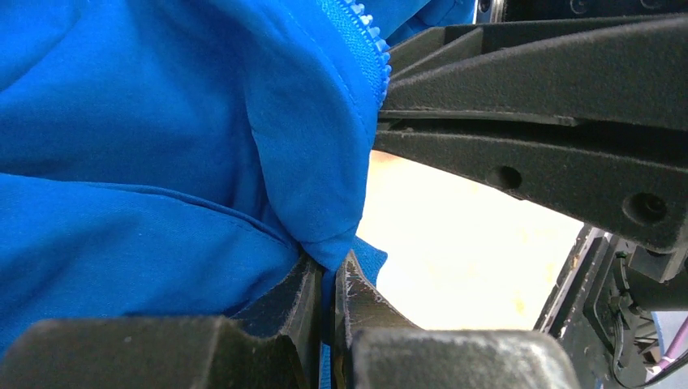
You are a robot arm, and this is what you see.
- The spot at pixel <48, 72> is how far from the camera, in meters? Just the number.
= 0.09
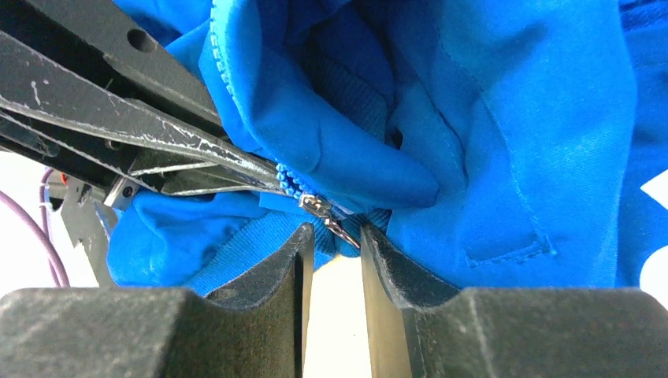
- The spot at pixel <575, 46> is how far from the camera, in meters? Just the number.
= 0.07
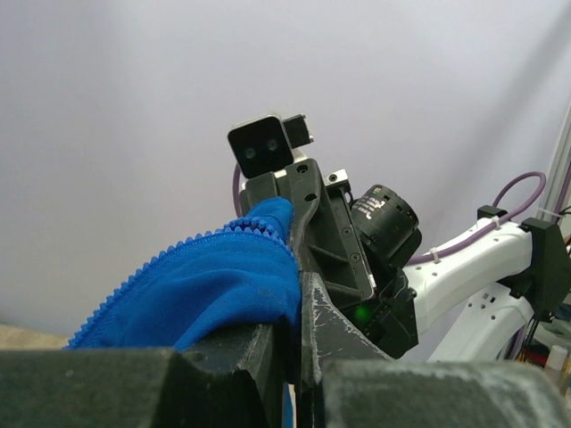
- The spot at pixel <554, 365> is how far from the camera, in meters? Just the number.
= 0.82
